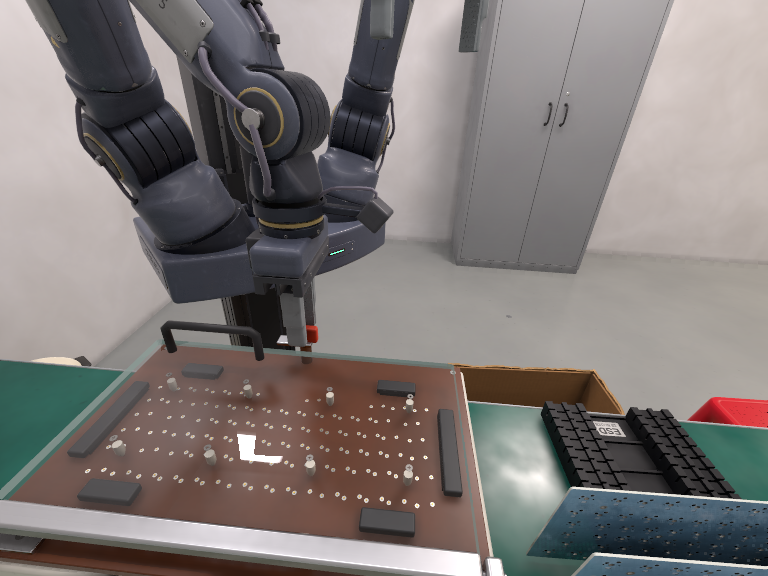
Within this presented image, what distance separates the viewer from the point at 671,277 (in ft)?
8.59

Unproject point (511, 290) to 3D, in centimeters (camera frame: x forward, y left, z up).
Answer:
(234.0, -85.8, -1.7)

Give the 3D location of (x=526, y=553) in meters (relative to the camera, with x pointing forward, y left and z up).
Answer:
(0.322, -0.132, -0.246)

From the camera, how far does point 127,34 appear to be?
1.262 ft

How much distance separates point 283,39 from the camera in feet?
7.87

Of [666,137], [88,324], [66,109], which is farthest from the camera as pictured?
[666,137]

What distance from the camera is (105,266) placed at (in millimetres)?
1588

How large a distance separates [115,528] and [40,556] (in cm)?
6.5

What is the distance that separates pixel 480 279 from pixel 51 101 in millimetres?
2336

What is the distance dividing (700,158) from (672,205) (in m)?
0.36

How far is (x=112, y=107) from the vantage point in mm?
427

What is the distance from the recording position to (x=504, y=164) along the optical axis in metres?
2.26

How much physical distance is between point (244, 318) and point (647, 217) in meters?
3.17

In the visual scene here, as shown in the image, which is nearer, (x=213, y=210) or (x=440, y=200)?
(x=213, y=210)

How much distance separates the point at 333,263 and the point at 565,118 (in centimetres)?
203.8

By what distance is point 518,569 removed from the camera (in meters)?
0.33

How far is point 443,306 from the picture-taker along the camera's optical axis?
83.82 inches

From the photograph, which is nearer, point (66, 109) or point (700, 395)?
point (66, 109)

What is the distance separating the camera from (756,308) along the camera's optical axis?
226.5cm

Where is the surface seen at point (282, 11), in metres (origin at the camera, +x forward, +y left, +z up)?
(2.322, 0.678, 1.846)

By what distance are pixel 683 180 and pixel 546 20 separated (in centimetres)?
170.1

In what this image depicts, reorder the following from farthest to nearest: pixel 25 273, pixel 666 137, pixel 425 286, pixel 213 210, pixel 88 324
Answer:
pixel 666 137, pixel 425 286, pixel 88 324, pixel 25 273, pixel 213 210

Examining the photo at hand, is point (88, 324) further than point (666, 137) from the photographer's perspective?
No
